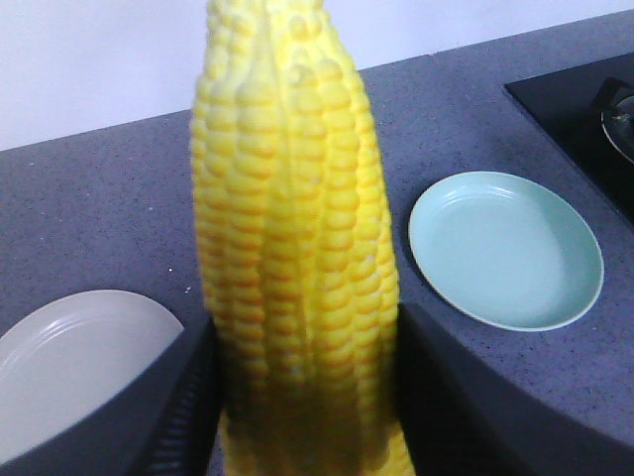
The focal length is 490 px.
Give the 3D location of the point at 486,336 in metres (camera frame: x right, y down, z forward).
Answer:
(0.163, 0.109, 0.446)

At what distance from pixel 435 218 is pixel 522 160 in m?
0.155

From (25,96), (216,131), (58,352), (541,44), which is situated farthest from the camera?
(541,44)

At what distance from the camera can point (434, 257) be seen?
0.486 m

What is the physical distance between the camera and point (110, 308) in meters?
0.440

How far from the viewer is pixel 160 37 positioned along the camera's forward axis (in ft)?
1.750

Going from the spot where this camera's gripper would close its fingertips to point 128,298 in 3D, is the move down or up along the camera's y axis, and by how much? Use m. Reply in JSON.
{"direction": "down", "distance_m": 0.044}

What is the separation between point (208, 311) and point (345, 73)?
0.191 feet

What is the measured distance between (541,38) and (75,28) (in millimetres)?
630

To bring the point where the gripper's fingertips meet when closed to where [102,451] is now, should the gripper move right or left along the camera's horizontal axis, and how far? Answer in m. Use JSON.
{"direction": "left", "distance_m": 0.029}

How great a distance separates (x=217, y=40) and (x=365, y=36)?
0.591 m

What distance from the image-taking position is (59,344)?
42.6cm

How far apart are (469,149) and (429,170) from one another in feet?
0.208

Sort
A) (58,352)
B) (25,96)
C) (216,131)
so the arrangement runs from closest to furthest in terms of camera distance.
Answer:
(216,131), (58,352), (25,96)

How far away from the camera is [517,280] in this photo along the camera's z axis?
0.476 meters

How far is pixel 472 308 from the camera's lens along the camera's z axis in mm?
450

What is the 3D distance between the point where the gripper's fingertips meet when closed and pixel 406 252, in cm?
39.0

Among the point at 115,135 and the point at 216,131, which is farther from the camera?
the point at 115,135

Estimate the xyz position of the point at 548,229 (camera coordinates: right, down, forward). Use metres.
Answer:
(0.249, 0.013, 0.510)

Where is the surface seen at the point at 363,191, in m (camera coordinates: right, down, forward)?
(0.011, -0.005, 0.095)

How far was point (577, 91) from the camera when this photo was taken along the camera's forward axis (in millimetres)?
650

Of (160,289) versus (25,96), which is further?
(25,96)

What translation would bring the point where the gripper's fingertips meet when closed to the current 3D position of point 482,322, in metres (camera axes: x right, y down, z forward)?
(0.155, 0.064, 0.314)

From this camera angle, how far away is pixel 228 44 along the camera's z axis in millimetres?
89

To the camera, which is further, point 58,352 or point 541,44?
point 541,44

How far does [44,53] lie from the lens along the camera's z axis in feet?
1.649

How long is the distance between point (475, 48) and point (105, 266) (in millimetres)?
577
